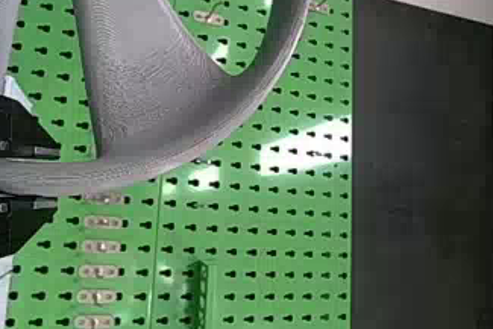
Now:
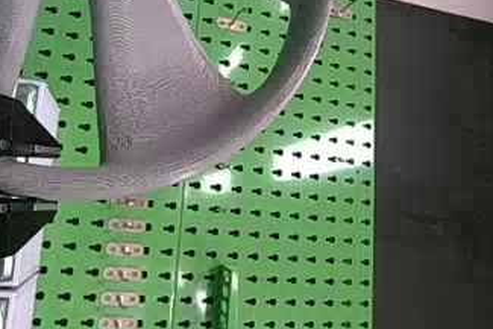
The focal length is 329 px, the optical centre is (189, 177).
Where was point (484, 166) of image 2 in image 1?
[458, 158]
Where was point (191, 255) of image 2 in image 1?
[169, 251]
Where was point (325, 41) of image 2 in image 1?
[304, 33]
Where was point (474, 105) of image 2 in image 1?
[448, 99]
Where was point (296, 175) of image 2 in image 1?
[274, 169]
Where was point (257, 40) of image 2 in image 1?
[234, 34]
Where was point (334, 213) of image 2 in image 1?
[312, 206]
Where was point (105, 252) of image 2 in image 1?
[80, 250]
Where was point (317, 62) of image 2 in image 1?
[295, 56]
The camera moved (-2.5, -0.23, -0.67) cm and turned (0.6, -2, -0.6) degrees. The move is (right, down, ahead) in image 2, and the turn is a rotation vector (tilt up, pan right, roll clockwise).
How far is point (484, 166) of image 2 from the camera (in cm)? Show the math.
Match in image 1: (458, 158)
Lens distortion: small
With the camera's turn undone = (458, 158) rotated by (-0.6, 2, 0.6) degrees = (478, 164)
Shift in x = 478 - 484 = -6 px, too small to triangulate
Depth by eye ≈ 97.6 cm
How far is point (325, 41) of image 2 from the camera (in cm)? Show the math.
Match in image 1: (304, 33)
Lens distortion: small
With the camera's turn undone = (304, 33) rotated by (-0.6, 2, 0.6) degrees = (318, 37)
Shift in x = 318 - 325 = -7 px, too small to triangulate
Depth by eye ≈ 82.5 cm
